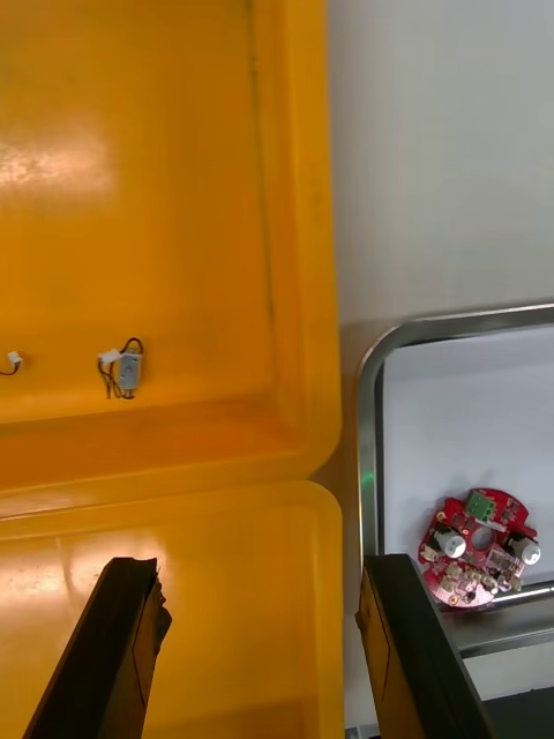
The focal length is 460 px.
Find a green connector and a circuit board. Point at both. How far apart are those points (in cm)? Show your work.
Green connector: pixel (479, 506), depth ≈ 31.2 cm
Circuit board: pixel (484, 545), depth ≈ 32.7 cm
Difference in the image plane ≈ 3.5 cm
Depth difference = 32.7 - 31.2 = 1.5 cm
Distance = sqrt(difference in the image plane^2 + depth difference^2) = sqrt(3.5^2 + 1.5^2) = 3.8 cm
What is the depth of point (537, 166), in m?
0.259
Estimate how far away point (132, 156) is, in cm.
23.1
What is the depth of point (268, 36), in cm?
20.4
